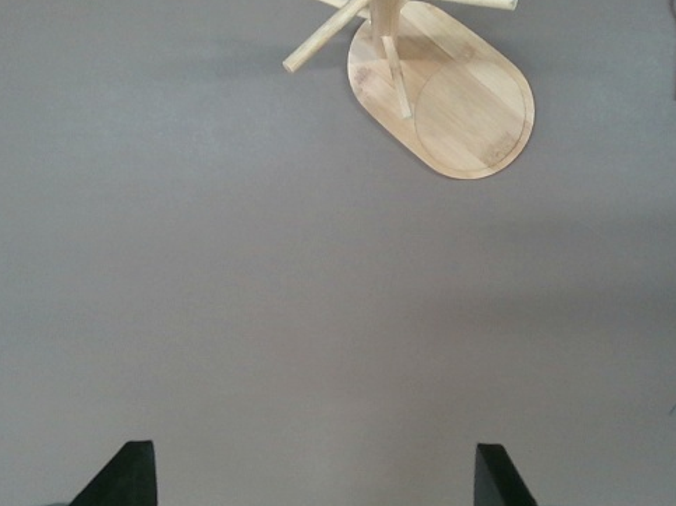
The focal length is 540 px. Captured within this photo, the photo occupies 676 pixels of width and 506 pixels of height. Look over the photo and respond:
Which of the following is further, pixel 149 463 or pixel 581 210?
pixel 581 210

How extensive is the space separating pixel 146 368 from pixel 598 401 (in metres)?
0.557

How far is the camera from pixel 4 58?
0.630 metres

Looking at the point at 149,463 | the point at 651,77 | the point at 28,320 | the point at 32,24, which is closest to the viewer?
the point at 149,463

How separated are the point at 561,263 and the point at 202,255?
0.420 metres

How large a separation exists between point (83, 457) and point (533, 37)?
0.752 m

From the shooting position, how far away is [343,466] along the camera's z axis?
0.681 meters

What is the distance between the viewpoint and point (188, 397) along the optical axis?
68.2 cm

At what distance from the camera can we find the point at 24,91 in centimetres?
63.5

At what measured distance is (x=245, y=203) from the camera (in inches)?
25.01

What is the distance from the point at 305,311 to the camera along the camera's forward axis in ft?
2.136

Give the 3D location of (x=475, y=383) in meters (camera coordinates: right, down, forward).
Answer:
(0.166, 0.159, 0.649)

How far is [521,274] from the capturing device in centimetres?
62.3

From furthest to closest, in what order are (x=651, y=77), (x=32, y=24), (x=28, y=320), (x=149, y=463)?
1. (x=28, y=320)
2. (x=32, y=24)
3. (x=651, y=77)
4. (x=149, y=463)

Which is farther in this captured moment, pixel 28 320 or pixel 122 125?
pixel 28 320

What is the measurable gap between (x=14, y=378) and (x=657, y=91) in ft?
2.752

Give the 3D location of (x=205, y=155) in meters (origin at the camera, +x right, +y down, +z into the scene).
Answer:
(-0.153, -0.112, 0.630)

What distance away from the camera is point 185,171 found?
63.5 centimetres

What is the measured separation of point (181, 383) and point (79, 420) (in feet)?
0.491

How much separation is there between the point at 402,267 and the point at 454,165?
13.0 centimetres

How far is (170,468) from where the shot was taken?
70.0 cm

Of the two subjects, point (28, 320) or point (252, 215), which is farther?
point (28, 320)

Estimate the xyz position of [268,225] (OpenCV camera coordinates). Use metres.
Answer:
(-0.081, -0.032, 0.638)
